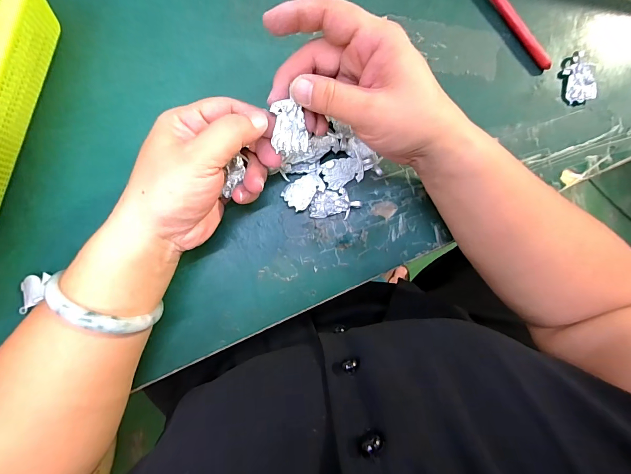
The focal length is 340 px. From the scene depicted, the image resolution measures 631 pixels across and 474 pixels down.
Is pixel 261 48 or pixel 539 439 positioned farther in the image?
pixel 261 48

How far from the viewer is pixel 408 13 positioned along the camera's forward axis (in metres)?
0.291

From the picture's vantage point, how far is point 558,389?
0.579 feet

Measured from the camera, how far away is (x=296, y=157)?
26.7 cm

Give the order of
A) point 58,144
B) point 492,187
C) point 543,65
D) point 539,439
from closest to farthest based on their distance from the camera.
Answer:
1. point 539,439
2. point 492,187
3. point 58,144
4. point 543,65

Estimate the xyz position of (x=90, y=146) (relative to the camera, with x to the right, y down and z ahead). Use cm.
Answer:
(-17.8, -7.2, 26.5)

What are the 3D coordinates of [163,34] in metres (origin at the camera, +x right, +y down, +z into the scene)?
(-0.126, -0.168, 0.278)

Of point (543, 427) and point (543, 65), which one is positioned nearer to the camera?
point (543, 427)

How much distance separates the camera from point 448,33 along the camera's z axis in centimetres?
29.2

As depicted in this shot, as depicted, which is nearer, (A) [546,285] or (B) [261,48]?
(A) [546,285]

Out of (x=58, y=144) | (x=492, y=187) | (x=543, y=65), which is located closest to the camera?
(x=492, y=187)

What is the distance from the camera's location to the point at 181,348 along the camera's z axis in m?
0.264

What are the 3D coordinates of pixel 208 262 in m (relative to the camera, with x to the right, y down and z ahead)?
(-0.087, 0.021, 0.272)

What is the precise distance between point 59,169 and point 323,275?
8.90 inches

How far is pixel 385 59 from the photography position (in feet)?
0.625

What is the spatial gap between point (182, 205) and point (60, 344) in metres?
0.108

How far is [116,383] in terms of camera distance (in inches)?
8.76

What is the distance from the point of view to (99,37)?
10.73 inches

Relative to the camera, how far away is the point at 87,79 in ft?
0.877

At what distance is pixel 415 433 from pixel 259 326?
148 mm

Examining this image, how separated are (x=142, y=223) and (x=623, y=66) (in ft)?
1.362

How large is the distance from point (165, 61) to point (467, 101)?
259mm

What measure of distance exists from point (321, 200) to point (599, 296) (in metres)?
0.211
